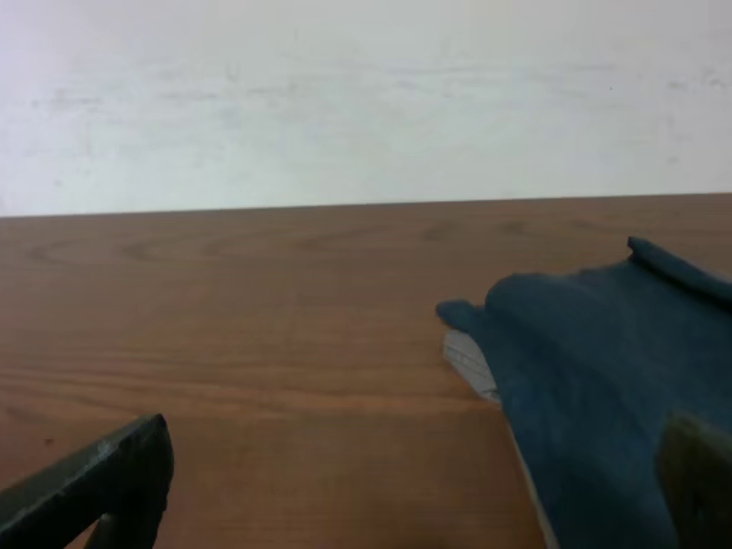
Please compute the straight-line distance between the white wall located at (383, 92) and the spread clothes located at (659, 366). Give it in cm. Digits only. 40.0
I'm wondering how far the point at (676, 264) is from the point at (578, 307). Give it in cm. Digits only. 10.8
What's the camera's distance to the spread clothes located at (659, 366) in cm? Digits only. 29.2
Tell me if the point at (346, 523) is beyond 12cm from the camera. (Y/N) Y.
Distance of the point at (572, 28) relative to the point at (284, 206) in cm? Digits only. 38.5
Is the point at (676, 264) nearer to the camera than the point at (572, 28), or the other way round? point at (676, 264)
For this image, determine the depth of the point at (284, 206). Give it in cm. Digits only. 63.2
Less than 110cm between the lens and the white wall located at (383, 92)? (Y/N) Y.
